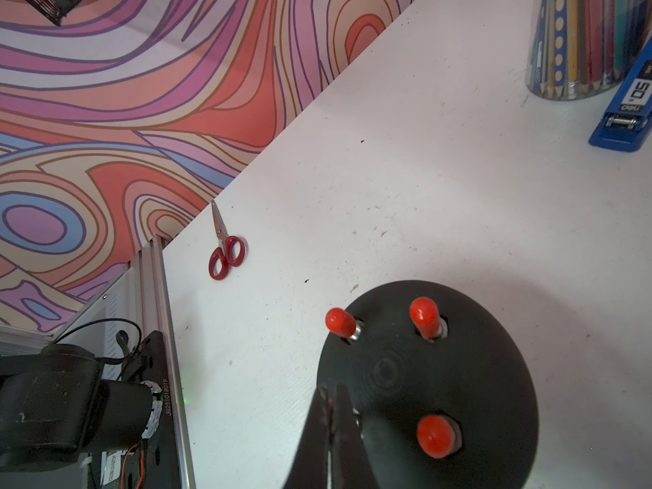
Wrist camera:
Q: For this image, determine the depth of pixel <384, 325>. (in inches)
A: Roughly 5.4 inches.
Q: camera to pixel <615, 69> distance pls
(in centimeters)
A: Looks like 23.9 centimeters.
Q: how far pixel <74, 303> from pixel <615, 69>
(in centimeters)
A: Around 85.6 centimeters.
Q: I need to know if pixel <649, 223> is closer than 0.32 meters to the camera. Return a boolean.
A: True
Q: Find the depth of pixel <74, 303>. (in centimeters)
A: It's 55.3 centimeters away.
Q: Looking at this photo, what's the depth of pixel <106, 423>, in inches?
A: Somewhere near 11.0 inches.
